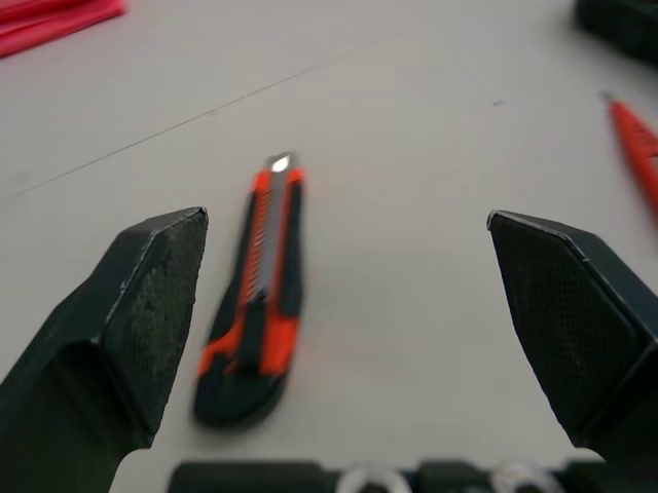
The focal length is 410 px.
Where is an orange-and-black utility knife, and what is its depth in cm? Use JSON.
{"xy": [258, 298], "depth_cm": 17.7}
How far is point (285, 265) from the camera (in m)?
0.19
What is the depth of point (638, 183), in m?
0.21
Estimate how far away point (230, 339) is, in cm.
16.8
